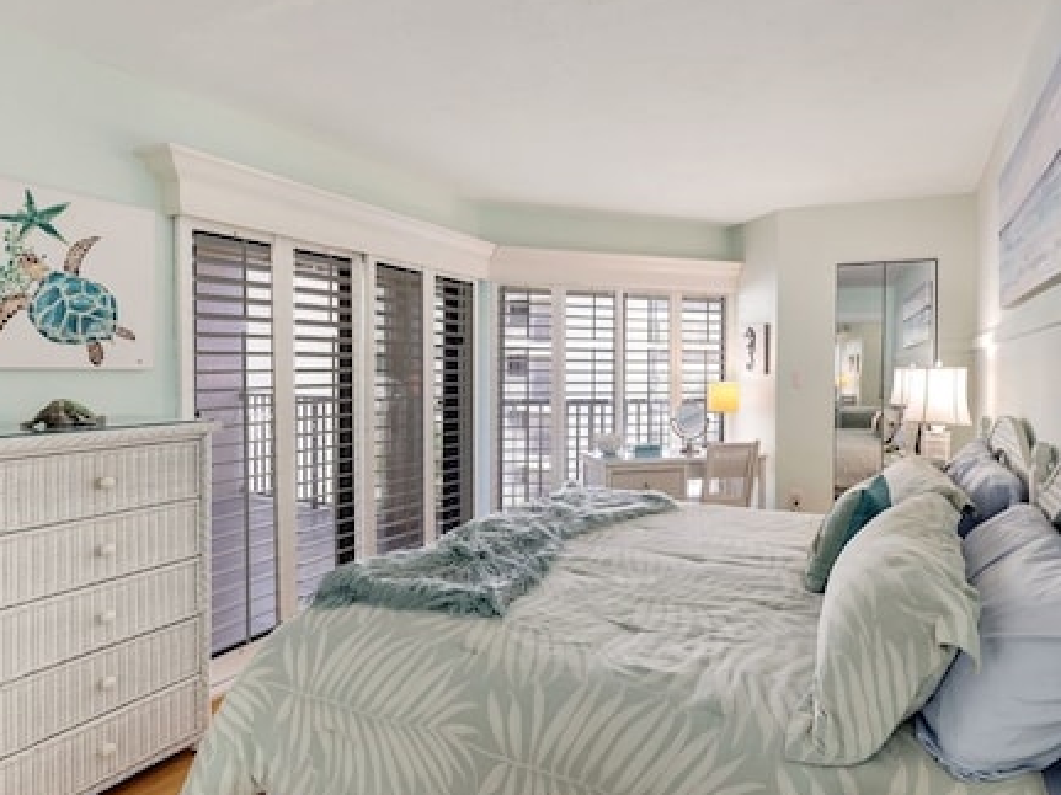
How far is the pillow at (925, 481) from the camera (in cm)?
199.2
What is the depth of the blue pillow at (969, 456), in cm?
253.9
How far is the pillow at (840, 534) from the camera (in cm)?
192.6
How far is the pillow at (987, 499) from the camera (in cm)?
202.0
